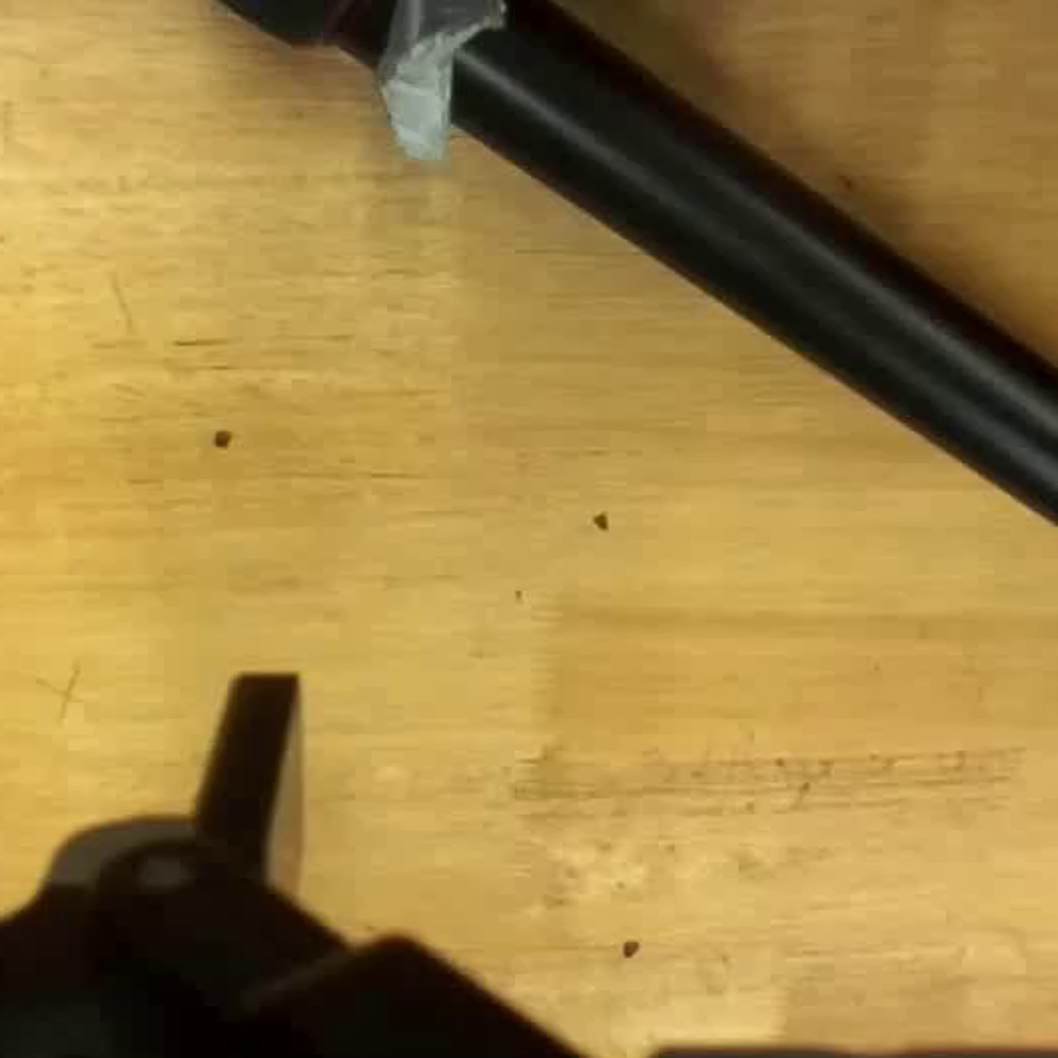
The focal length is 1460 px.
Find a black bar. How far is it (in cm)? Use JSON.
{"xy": [573, 114], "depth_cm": 26.0}
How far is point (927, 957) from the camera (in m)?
0.433
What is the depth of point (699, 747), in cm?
39.0
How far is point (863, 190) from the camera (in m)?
0.316
